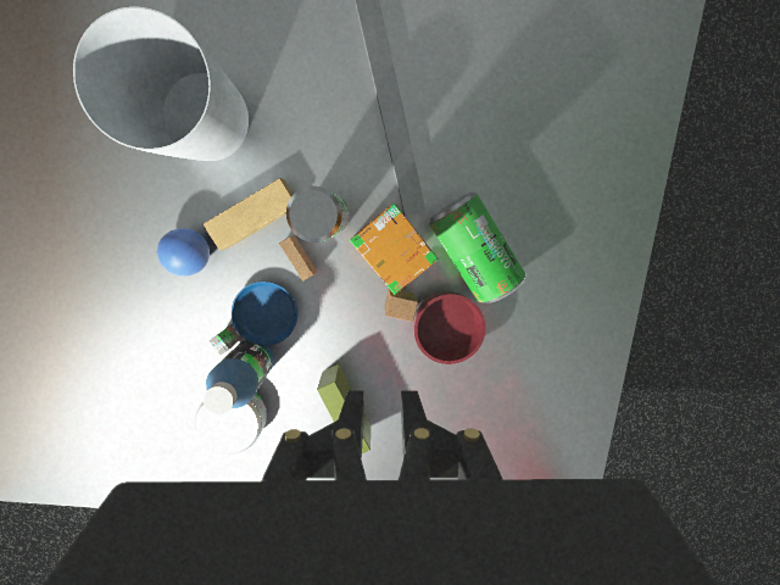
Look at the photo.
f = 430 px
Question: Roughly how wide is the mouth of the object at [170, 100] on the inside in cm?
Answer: About 11cm.

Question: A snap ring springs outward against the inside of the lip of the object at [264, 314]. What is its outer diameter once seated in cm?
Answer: About 8cm.

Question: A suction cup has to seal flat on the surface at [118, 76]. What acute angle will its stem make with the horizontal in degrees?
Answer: About 3°.

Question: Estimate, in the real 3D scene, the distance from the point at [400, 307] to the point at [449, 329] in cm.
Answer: About 9cm.

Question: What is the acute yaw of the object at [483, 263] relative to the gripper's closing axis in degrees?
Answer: About 56°.

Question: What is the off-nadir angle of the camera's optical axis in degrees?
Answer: About 10°.

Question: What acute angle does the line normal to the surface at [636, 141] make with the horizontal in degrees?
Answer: About 90°.

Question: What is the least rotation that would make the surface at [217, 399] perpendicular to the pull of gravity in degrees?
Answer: About 0°.

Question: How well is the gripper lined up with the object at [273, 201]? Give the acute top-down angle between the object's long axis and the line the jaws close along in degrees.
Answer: About 30°.

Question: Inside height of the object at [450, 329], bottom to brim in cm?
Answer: About 3cm.

